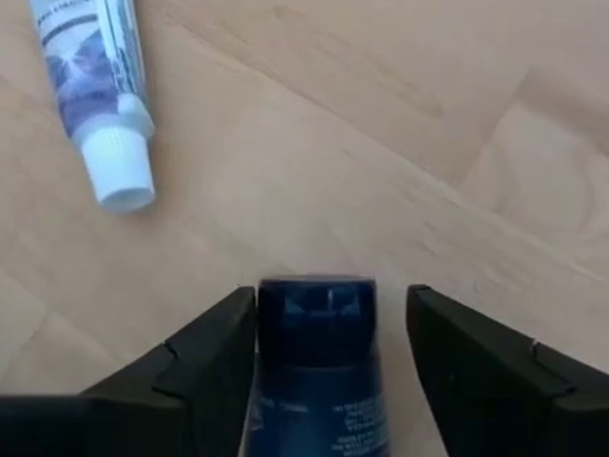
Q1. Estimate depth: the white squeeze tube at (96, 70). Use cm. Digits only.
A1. 12.1

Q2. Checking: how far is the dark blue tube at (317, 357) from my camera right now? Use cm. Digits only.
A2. 9.7

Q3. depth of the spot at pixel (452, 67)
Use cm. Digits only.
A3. 13.9

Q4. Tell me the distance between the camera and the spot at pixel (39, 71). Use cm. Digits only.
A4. 14.4

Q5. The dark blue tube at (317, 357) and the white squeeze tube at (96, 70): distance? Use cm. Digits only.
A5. 9.6

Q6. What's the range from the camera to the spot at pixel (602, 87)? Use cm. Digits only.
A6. 13.6

